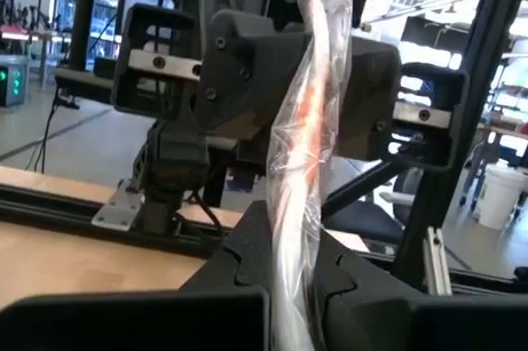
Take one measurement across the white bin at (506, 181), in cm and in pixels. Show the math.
Actual span ≈ 60.7 cm
Edges: (497, 228), (512, 168)
Apparent span = √((512 − 497)² + (228 − 168)²) = 62 px
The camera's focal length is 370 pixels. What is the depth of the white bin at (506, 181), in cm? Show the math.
Distance = focal length × actual span / apparent span = 370 × 60.7 / 62 = 362.2 cm
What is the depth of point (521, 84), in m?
4.300
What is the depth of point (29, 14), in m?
4.584
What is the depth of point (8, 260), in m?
0.408
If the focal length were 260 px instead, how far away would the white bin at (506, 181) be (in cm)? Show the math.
Distance = focal length × actual span / apparent span = 260 × 60.7 / 62 = 254.5 cm
